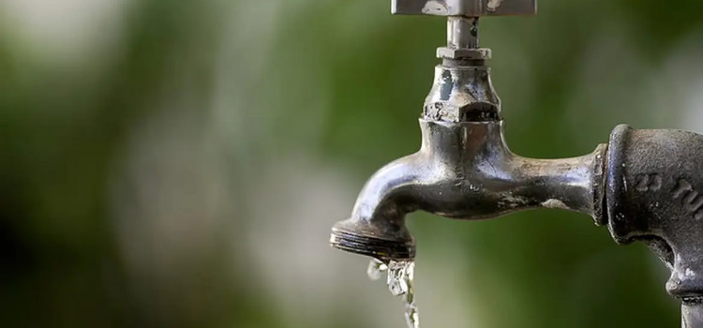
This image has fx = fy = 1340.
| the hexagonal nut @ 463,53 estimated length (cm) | 1.7 |
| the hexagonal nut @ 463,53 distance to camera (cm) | 42.5 |
